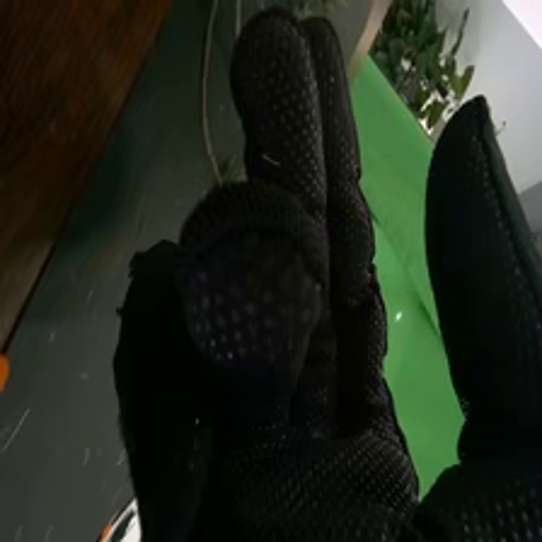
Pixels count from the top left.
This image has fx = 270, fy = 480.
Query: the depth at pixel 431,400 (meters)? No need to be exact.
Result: ~1.25 m
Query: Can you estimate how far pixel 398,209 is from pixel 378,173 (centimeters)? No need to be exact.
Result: ~13 cm
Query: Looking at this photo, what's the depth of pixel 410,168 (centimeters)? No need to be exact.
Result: ~125 cm
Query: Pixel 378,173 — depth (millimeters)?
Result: ~1268 mm
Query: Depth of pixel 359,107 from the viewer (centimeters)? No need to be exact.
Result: ~131 cm
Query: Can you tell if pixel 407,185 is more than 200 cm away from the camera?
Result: No
